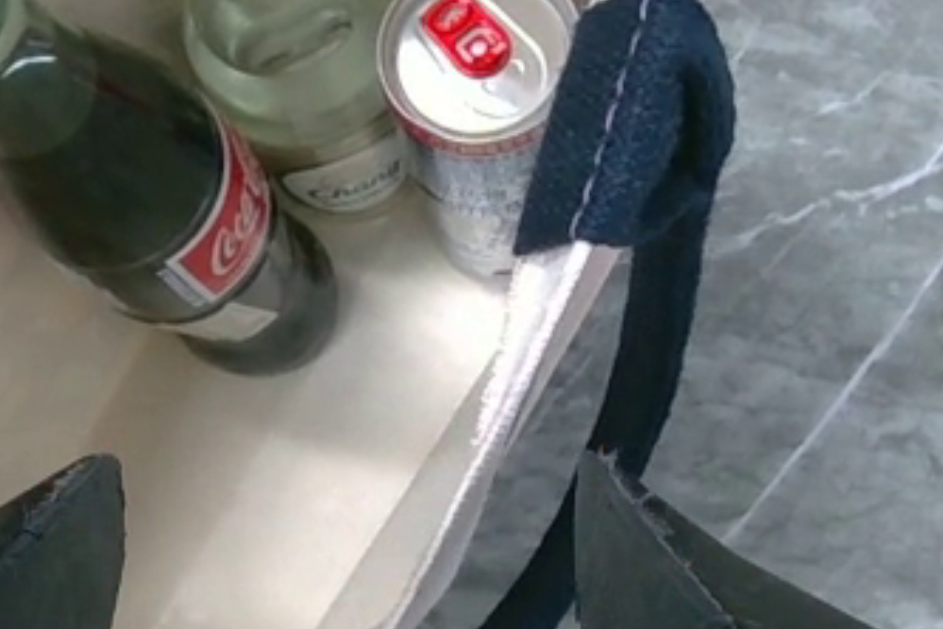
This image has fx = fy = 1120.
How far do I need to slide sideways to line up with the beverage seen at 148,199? left by 48 millimetres
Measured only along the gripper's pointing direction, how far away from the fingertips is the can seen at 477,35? 159 millimetres
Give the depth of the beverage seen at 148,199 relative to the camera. 254 millimetres
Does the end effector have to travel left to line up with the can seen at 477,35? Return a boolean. false
